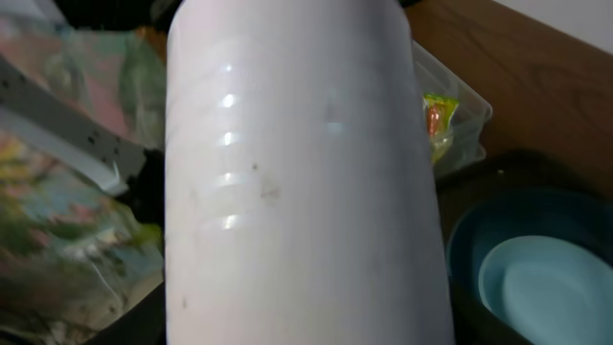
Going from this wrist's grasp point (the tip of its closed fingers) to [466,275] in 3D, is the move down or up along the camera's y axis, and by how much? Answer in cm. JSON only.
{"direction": "down", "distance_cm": 8.3}

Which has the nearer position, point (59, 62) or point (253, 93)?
point (253, 93)

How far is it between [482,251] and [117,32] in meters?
0.420

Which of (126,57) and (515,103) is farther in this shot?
(126,57)

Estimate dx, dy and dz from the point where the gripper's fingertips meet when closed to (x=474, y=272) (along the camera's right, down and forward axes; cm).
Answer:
(19.8, 8.2, 26.2)

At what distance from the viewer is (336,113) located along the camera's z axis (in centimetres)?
6.3

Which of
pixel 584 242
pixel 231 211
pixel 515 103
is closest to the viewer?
pixel 231 211

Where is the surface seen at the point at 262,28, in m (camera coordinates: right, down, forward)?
(-0.009, -0.030, 0.066)

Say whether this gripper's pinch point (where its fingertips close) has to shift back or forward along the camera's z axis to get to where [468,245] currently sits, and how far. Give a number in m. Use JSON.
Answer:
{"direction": "forward", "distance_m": 0.268}

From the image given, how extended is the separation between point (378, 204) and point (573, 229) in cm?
41.3

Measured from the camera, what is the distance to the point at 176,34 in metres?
0.078

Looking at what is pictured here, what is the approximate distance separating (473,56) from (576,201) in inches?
15.01

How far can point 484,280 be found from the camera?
1.168 ft

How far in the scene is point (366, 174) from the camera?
0.204ft

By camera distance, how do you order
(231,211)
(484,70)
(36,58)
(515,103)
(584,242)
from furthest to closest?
1. (36,58)
2. (484,70)
3. (515,103)
4. (584,242)
5. (231,211)

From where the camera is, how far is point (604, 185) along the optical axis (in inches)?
15.37

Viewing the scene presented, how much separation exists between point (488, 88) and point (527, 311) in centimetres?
38.1

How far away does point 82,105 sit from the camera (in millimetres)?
887

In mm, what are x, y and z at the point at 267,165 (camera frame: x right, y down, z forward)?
(-7, -1, 60)

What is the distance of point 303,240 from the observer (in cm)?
5.7

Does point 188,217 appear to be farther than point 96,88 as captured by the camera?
No

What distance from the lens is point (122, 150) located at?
0.400m

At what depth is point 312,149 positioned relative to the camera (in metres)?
0.061

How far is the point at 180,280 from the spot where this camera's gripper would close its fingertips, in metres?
0.041

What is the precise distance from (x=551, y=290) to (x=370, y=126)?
1.307ft

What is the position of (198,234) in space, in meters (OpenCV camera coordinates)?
(-0.021, 0.013, 0.063)

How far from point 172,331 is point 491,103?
1.966 feet
